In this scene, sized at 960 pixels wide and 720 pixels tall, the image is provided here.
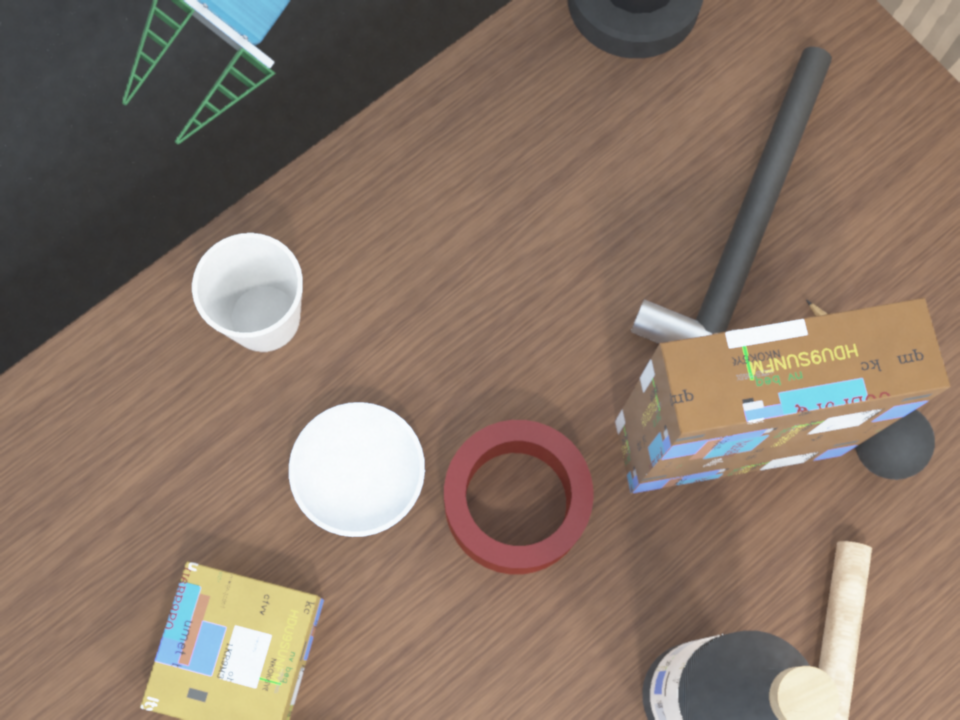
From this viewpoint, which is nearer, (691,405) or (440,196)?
(691,405)

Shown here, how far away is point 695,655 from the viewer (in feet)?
2.407

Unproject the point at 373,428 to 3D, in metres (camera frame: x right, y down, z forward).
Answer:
(-0.080, 0.052, 0.926)

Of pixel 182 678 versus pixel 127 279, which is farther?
pixel 127 279

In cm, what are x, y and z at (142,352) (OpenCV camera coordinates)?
(-26.1, -0.6, 95.0)

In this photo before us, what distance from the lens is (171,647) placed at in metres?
0.849

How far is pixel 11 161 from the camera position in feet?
3.444

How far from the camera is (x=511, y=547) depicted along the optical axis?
86.7 cm

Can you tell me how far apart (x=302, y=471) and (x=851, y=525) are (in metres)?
0.413

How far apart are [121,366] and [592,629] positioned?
409 millimetres

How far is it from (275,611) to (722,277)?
417mm

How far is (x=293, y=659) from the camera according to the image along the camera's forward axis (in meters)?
0.848

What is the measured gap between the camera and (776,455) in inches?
34.32

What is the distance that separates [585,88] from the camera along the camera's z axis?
1.015 meters

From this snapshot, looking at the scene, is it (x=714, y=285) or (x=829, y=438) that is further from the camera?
(x=714, y=285)

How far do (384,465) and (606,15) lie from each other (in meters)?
0.404

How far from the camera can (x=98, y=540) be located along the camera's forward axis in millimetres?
911
